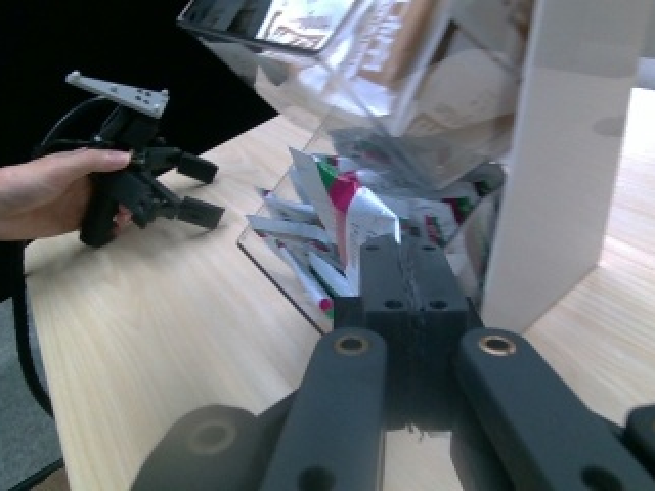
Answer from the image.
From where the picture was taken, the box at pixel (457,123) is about 17.0 cm away.
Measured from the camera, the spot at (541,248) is 23.2 cm away.
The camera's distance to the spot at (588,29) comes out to 17.2 cm.
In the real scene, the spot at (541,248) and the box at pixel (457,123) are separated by 10.2 cm, point to point.
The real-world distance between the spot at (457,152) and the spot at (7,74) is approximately 127.9 cm.
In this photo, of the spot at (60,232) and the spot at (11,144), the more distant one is the spot at (11,144).
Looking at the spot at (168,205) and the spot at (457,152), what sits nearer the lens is the spot at (457,152).
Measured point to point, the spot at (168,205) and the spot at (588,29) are 34.7 cm apart.
